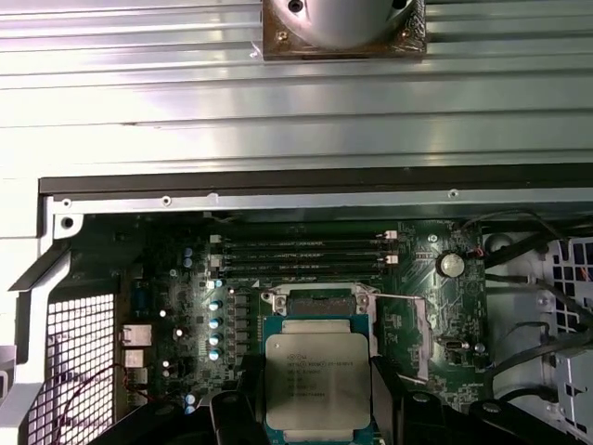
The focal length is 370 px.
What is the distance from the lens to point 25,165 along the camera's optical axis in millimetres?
356

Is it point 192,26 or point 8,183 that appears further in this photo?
point 192,26

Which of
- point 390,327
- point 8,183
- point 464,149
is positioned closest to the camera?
point 8,183

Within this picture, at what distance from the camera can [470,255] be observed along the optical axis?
317 mm

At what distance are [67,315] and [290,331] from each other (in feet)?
0.533

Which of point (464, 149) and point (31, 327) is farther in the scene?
point (464, 149)

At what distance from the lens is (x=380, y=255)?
31.6cm

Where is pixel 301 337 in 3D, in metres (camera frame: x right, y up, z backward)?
(0.002, -0.047, -0.150)

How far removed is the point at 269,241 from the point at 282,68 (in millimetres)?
168

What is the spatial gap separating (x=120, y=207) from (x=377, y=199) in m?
0.125

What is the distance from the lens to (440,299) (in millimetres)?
316

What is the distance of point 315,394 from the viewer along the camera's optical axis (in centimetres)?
14.6

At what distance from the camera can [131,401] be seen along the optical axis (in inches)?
11.69

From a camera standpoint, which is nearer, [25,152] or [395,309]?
[395,309]

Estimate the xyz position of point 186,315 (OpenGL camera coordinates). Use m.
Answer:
(-0.097, -0.081, -0.319)

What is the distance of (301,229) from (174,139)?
0.150 m

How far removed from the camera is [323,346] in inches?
5.86

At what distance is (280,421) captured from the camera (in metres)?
0.146

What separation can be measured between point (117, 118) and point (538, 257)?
0.420 metres

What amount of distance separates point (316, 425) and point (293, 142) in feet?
0.840

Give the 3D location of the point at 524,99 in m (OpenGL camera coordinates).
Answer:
(0.215, 0.115, -0.343)

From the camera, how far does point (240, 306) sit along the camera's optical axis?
0.316 m

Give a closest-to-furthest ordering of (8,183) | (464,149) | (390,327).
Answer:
(8,183) → (390,327) → (464,149)
